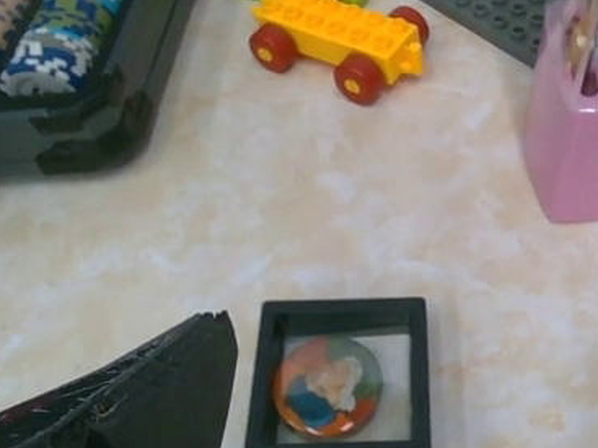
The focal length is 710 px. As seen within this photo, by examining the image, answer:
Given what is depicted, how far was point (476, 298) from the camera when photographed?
30.9cm

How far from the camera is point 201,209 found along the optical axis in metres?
0.383

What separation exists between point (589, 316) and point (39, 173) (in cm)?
30.1

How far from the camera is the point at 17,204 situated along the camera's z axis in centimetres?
41.6

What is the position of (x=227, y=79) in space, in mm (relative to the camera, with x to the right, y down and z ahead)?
(-41, -88, 445)

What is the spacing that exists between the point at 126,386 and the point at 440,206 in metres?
0.259

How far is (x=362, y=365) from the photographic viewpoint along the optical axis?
28.9 centimetres

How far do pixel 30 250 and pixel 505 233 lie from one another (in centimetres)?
24.2

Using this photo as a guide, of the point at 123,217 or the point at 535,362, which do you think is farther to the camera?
the point at 123,217

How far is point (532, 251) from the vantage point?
1.040 feet

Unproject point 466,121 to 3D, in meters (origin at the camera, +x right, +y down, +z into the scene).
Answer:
(0.092, -0.056, 0.378)

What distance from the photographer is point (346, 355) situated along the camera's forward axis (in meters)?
0.293

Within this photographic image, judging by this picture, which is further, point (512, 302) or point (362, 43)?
point (362, 43)

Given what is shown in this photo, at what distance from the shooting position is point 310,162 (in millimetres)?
385

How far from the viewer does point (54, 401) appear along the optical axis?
104 mm

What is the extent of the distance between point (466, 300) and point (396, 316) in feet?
0.115

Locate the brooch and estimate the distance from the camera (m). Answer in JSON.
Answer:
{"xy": [328, 386], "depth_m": 0.284}

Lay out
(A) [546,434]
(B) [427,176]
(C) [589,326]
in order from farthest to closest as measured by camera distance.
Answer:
(B) [427,176], (C) [589,326], (A) [546,434]
